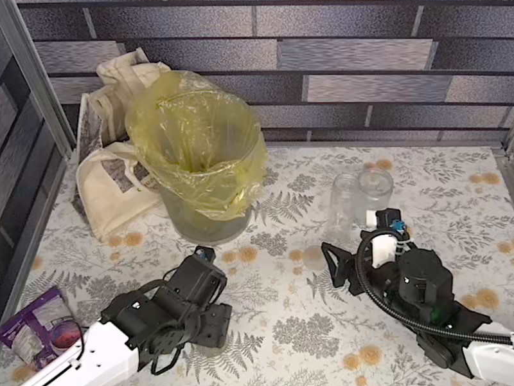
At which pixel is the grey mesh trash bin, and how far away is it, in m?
(190, 224), 1.031 m
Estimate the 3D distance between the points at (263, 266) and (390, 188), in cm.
31.9
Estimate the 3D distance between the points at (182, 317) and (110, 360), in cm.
11.6
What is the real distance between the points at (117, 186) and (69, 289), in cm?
23.7
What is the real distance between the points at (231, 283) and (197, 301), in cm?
36.0
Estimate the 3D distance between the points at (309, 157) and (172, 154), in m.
0.380
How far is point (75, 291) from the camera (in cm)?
96.9
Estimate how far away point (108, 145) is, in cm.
99.5
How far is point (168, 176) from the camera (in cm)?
81.8
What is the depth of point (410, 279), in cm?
63.0
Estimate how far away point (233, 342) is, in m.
0.901
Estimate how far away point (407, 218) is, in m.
1.088
